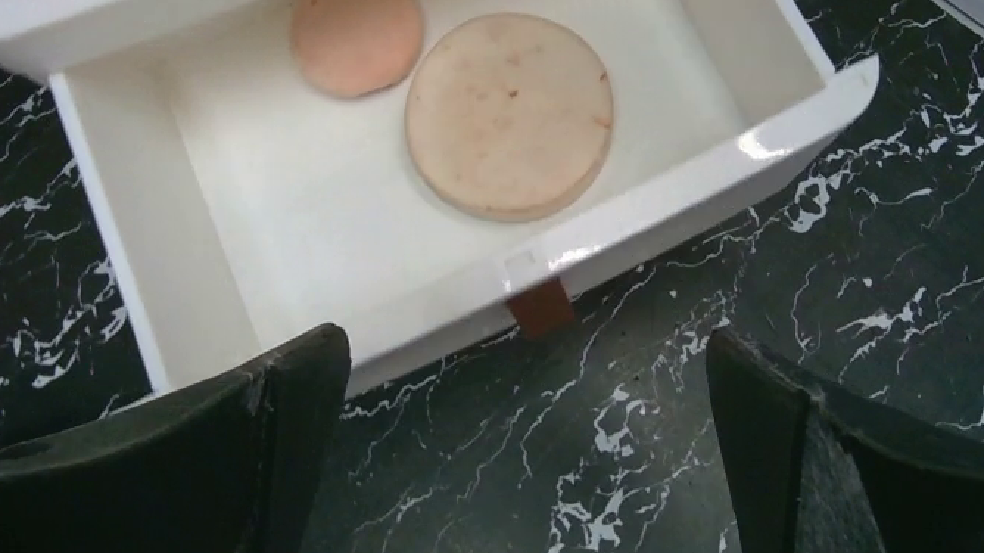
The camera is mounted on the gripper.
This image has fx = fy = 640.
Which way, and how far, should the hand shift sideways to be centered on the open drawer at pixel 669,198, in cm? 4.4 right
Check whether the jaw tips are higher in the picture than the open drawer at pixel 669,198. no
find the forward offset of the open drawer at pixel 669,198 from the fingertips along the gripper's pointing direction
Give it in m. 0.063
